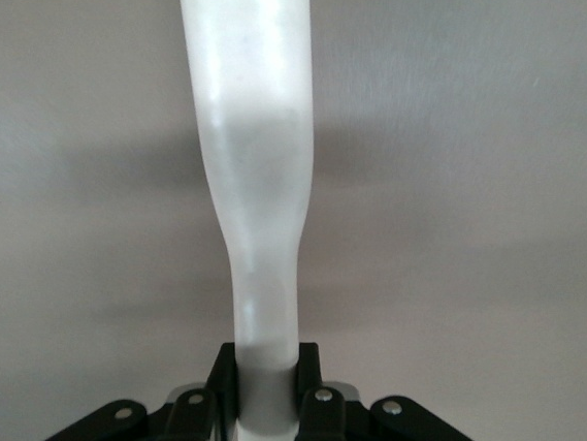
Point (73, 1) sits 20 cm from the camera.
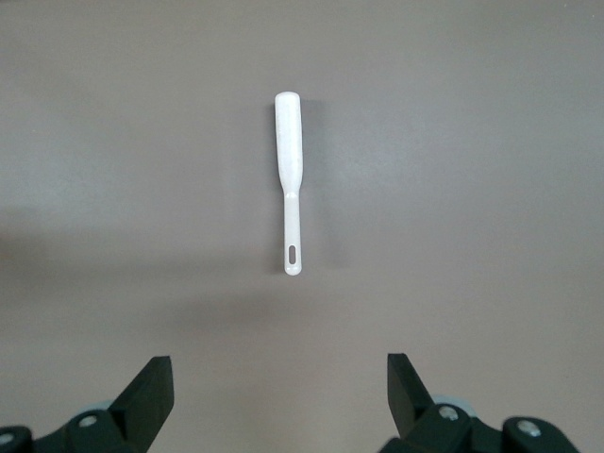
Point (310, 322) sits 63 cm from the camera.
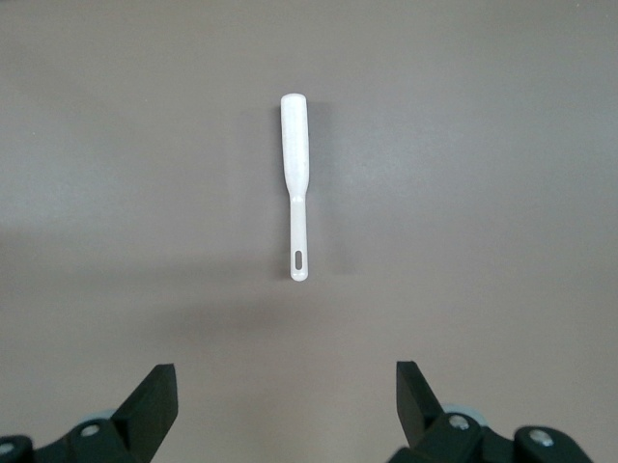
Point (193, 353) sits 63 cm from the camera.
